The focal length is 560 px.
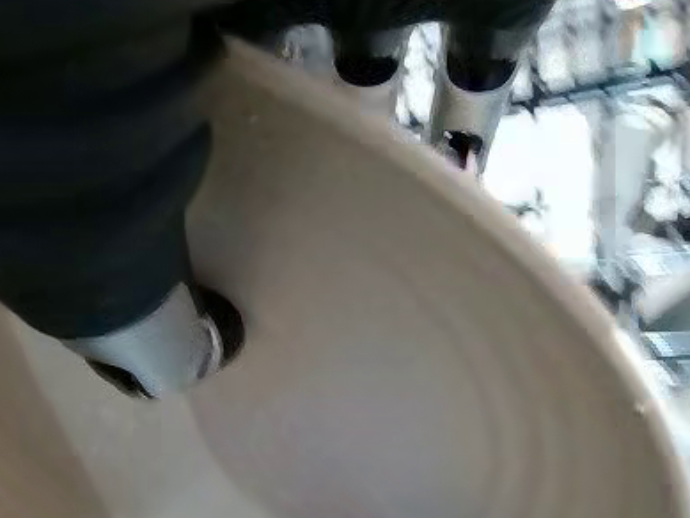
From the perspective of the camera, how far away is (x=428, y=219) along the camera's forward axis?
7.8 centimetres

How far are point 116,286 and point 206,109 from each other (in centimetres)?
2.4

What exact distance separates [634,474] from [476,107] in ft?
0.267

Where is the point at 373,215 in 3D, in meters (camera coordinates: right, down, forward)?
(0.004, -0.006, 0.082)

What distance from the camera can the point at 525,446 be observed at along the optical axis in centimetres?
10.1

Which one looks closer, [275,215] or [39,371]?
[275,215]

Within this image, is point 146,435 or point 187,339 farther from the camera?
point 146,435

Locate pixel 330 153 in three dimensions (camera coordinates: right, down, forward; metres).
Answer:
(-0.002, -0.013, 0.076)

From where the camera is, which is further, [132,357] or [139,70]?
[132,357]

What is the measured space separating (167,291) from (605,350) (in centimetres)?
6.3

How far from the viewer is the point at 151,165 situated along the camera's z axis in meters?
0.058

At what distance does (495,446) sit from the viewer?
0.341 ft

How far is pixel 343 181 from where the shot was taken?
7.9cm

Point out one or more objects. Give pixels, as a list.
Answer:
- cream plate (447,476)

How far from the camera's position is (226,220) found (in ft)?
0.302

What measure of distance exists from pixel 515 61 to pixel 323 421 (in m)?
0.082

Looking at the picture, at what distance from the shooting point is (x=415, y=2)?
3.20 inches

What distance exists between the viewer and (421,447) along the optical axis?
0.367ft
